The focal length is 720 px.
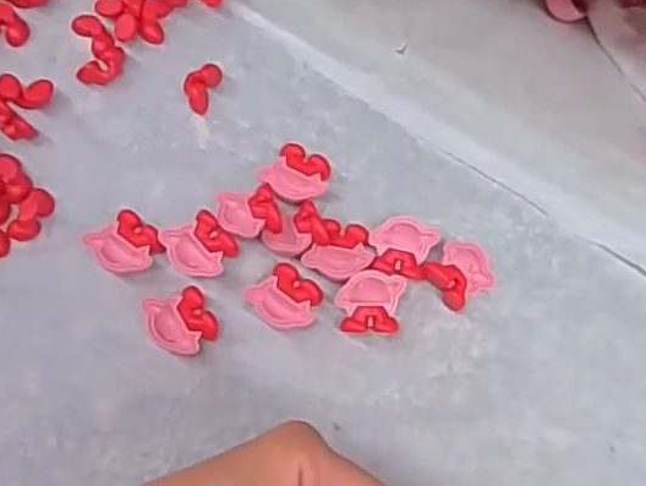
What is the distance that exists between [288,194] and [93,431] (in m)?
0.164

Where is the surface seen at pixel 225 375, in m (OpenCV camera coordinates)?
(-0.052, 0.070, 0.384)

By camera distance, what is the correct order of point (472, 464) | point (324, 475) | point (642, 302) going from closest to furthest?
1. point (324, 475)
2. point (472, 464)
3. point (642, 302)

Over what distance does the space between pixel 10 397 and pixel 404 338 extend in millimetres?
212

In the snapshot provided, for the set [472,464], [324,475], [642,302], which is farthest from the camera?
[642,302]

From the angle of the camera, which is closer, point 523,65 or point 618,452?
point 618,452

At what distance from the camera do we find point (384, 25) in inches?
17.48

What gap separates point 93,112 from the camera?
43.3 centimetres

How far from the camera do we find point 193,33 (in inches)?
17.77

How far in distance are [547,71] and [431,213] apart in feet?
0.370

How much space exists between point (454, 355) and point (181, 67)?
23.7 cm

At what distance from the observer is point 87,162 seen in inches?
16.63

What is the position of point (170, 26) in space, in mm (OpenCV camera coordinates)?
(-95, -135, 450)

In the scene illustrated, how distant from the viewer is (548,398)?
39.5cm

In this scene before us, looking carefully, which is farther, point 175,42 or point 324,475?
point 175,42

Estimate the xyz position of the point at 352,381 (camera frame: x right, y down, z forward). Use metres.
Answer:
(0.016, 0.075, 0.392)

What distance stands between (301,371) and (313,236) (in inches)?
2.88

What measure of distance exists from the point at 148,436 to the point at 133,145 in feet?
0.552

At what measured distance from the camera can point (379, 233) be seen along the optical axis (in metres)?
0.407

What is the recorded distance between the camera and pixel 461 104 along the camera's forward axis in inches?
17.22

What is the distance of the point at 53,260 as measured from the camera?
39.9cm

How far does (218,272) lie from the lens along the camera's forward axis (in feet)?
1.300
